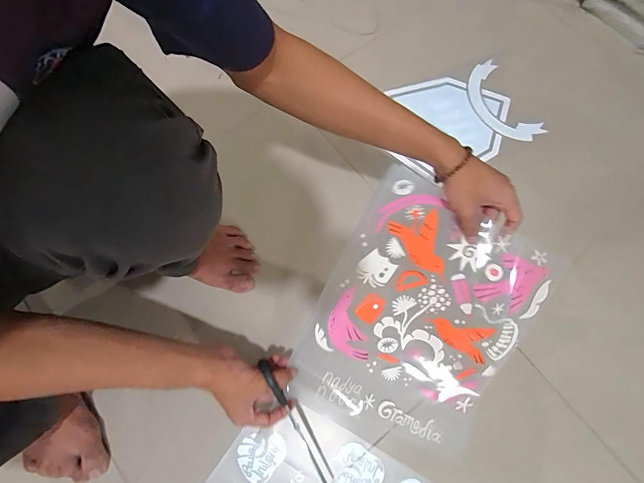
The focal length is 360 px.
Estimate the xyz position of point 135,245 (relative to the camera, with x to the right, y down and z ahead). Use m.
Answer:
(-0.137, 0.003, 0.264)

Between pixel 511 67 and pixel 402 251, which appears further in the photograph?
pixel 511 67

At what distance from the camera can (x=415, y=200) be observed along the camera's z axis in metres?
0.492

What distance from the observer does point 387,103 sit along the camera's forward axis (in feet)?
1.370

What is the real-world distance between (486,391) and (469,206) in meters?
0.319

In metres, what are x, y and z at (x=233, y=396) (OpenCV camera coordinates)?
(-0.113, 0.199, 0.457)

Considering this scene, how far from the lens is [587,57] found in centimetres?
79.5

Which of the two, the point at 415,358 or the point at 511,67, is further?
the point at 511,67

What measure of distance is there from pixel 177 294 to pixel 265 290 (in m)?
0.144

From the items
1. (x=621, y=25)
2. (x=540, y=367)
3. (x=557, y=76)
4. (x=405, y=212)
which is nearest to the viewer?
(x=405, y=212)

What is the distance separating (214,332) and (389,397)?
0.311 metres

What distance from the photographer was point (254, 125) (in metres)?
0.674

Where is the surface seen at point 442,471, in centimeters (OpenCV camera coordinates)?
(18.3, 34.9, 53.0)

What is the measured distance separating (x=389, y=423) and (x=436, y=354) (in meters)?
0.131

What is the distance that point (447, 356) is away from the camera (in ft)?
1.776

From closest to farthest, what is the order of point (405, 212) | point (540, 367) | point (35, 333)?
point (35, 333), point (405, 212), point (540, 367)

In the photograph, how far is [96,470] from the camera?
51.6 centimetres

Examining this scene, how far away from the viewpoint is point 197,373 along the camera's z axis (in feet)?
1.470

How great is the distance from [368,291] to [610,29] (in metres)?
0.790

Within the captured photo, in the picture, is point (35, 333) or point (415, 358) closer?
point (35, 333)

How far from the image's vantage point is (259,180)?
26.60 inches

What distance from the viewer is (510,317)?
20.05 inches

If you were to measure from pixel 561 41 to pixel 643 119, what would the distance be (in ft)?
0.836
